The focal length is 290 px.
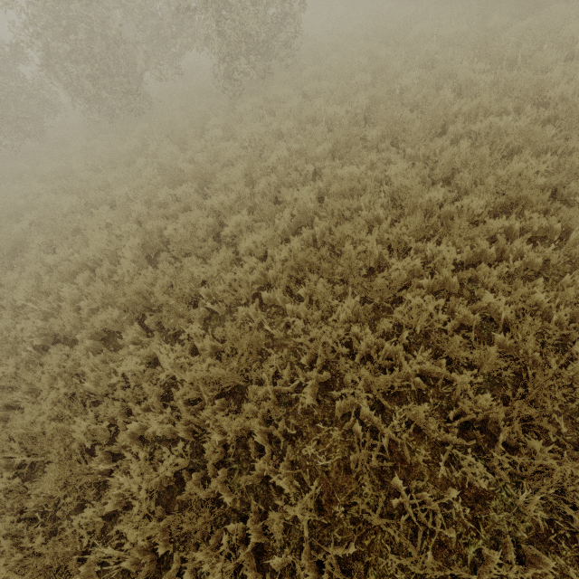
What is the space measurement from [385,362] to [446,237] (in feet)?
7.46

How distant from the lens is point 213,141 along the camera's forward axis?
27.8ft

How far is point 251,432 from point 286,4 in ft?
40.3

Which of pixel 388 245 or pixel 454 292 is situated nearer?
pixel 454 292

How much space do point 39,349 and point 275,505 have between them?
5.27m

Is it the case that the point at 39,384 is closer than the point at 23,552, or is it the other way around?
the point at 23,552

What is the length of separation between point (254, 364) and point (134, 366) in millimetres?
1918

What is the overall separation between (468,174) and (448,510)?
4.96 meters

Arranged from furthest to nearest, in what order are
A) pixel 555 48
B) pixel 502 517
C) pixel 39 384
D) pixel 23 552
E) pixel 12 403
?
pixel 555 48 → pixel 12 403 → pixel 39 384 → pixel 23 552 → pixel 502 517

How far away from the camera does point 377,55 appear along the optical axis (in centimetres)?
944

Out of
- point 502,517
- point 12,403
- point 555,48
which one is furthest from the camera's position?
point 555,48

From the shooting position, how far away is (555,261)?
4.03 m

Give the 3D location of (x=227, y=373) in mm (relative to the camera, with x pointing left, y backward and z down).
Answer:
(841, -3928, 1135)

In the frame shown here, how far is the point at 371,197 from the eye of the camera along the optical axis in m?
5.69

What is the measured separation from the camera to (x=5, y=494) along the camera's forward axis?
12.3ft

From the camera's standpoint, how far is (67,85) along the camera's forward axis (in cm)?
1040

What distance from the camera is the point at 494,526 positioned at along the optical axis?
2.68 m

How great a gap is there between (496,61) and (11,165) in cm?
1635

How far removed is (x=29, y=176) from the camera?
1055cm

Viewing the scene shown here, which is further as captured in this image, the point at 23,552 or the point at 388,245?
the point at 388,245

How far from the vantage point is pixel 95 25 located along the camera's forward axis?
927 cm

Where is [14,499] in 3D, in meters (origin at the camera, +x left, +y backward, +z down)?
(3.53, -3.71, 2.69)

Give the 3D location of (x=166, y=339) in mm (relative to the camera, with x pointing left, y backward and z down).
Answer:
(2092, -4941, 857)
